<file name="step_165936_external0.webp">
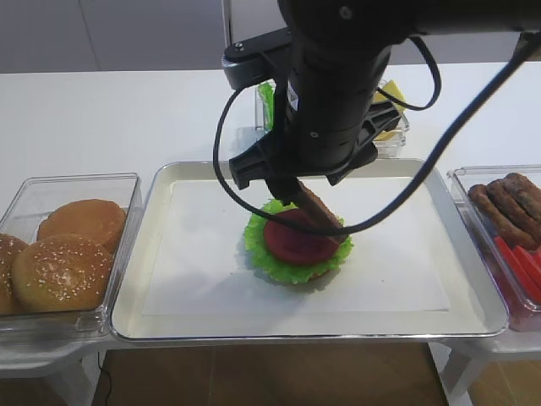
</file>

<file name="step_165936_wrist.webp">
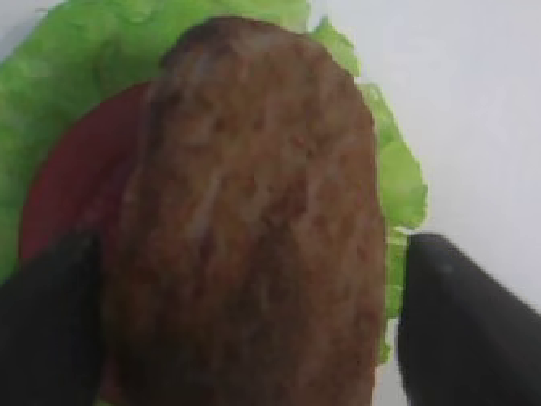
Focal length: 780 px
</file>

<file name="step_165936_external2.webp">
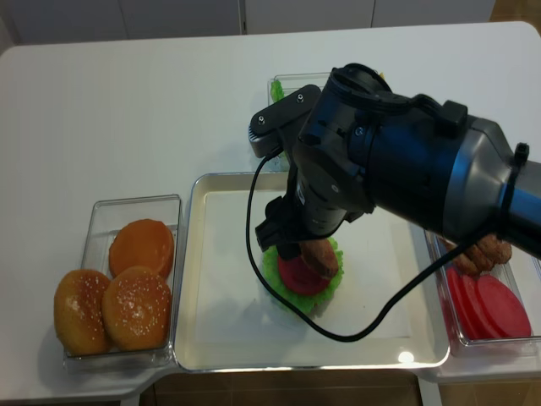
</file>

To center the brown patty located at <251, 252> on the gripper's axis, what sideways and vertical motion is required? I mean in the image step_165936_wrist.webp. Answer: 0.1 centimeters to the left; 1.1 centimeters up
